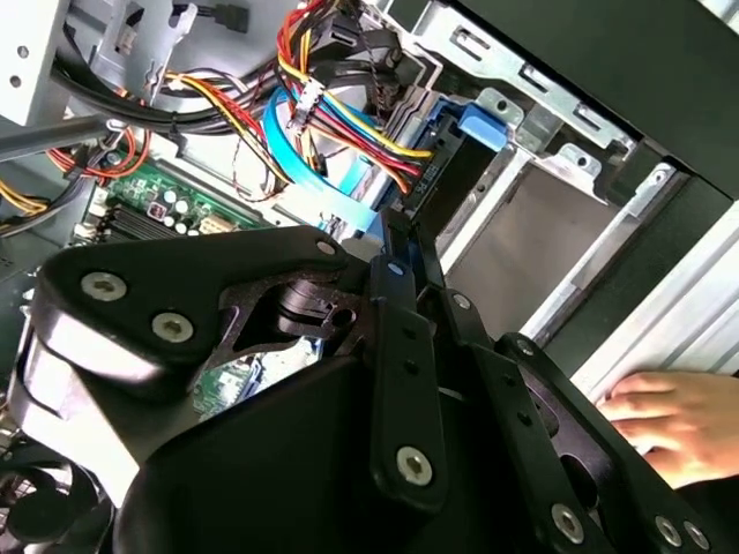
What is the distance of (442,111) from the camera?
167 millimetres

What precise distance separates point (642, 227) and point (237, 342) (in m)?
0.141

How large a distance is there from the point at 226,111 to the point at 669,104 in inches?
7.44

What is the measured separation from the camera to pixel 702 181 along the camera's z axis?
15.0 cm

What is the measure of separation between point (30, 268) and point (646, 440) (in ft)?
1.537

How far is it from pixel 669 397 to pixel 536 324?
0.877 ft

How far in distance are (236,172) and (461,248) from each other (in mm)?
193

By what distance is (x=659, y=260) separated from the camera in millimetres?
160

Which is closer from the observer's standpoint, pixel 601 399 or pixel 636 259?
pixel 636 259

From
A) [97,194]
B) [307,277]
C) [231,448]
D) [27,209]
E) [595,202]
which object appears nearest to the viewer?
[231,448]

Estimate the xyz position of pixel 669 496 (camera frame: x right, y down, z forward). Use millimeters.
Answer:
(59, 43, 88)

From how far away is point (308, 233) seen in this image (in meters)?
0.115

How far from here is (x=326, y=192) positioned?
0.155 metres

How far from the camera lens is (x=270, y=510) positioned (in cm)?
5.8

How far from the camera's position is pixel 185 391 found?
7.1 centimetres

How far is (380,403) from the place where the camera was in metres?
0.073

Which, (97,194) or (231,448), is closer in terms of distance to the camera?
(231,448)

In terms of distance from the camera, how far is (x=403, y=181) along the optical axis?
0.165m

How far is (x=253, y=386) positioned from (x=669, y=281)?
339 millimetres

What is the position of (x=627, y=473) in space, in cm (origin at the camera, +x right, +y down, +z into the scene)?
(5.1, 3.9, 8.9)

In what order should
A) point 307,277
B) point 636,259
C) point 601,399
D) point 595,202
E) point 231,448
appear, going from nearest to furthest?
point 231,448, point 307,277, point 636,259, point 595,202, point 601,399

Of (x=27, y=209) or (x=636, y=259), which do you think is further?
(x=27, y=209)

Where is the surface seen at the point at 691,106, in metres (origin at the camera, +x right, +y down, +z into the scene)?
(0.100, -0.052, 0.140)
